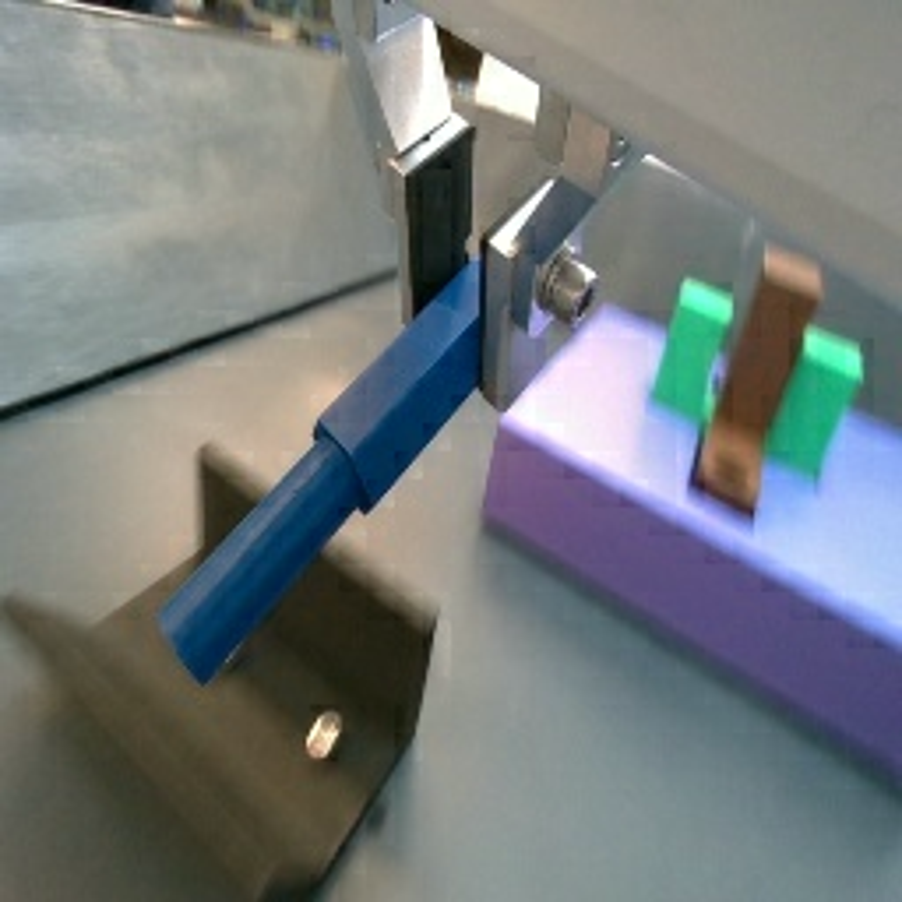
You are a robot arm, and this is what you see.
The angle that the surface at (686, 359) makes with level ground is 89 deg.
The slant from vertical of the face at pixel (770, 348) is 2 deg.
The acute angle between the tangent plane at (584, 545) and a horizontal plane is 89 deg.
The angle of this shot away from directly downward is 61 deg.
